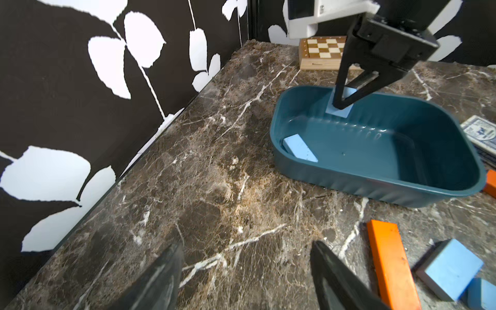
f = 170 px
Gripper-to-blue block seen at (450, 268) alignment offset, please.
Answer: 22.2 cm to the right, then 10.3 cm down
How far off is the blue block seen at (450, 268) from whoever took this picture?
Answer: Around 18.7 cm
